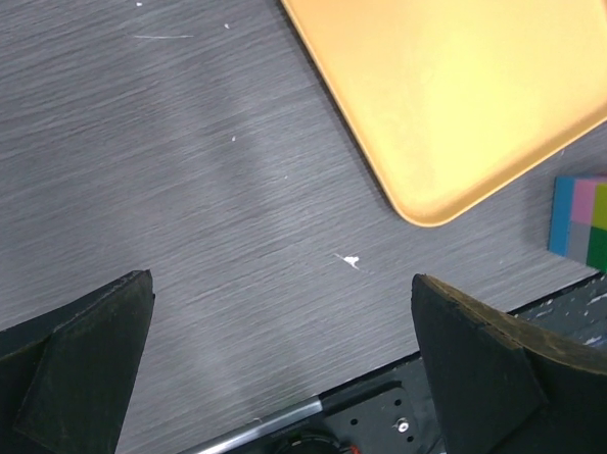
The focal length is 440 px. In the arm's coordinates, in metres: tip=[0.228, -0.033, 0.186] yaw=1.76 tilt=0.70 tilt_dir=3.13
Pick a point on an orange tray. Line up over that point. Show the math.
Orange tray: at (478, 68)
Spot straight below the gripper: (244, 206)
Error right in the image ≈ 0.173 m
Error up in the image ≈ 0.098 m
Image right, in the arm's axes = (cos(yaw), sin(yaw)) = (cos(1.76), sin(1.76)) = (-0.188, 0.982)
Image up, in the arm's axes = (-sin(yaw), cos(yaw)) = (-0.982, -0.188)
Move = error right × image right + error up × image up = 0.173 × (-0.188, 0.982) + 0.098 × (-0.982, -0.188) = (-0.129, 0.151) m
Target = tip + move = (0.228, -0.033) + (-0.129, 0.151) = (0.099, 0.118) m
Distance to move = √((-0.129)² + 0.151²) = 0.199 m
Lined up before moving (within 0.02 m)? 0.199 ≥ 0.02, so no
